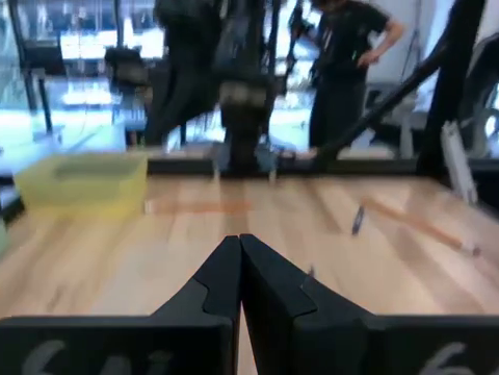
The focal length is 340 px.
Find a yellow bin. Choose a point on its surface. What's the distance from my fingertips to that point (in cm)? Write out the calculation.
Where the fingertips would meet: at (237, 249), depth ≈ 11.0 cm
Yellow bin: at (90, 183), depth ≈ 50.0 cm
Ahead = object depth − fingertip depth = 50.0 − 11.0 = 39.0 cm
Right of the fingertips ≈ -18.1 cm
Down from the fingertips ≈ -2.9 cm
Total distance = √(ahead² + right² + down²) = √(39.0² + (-18.1)² + (-2.9)²) = 43.1 cm
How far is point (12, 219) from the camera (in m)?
0.506
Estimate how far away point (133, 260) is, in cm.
41.2
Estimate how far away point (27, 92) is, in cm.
418.2
